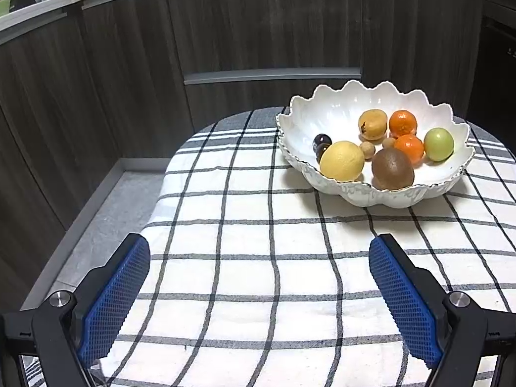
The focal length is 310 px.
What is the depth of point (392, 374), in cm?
18.8
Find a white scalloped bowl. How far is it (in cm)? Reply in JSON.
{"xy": [332, 111], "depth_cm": 50.4}
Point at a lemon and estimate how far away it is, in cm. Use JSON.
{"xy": [343, 158], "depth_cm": 36.3}
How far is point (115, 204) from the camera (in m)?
1.131
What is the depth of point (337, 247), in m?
0.320
